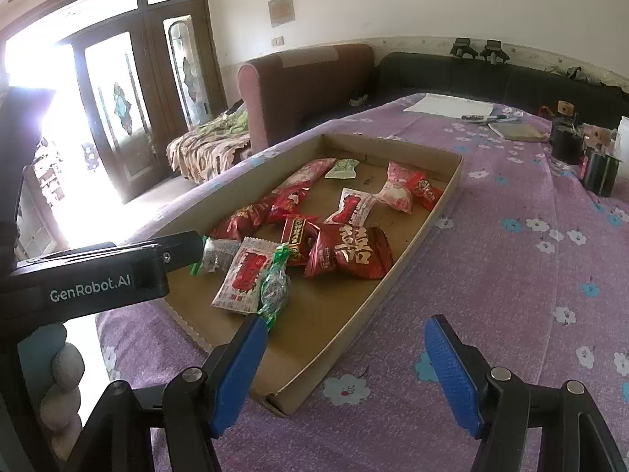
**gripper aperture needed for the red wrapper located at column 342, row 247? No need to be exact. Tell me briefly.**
About 4 cm.

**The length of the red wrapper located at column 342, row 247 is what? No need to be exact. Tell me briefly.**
6 cm, roughly.

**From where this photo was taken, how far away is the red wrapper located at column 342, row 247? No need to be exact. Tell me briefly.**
About 21 cm.

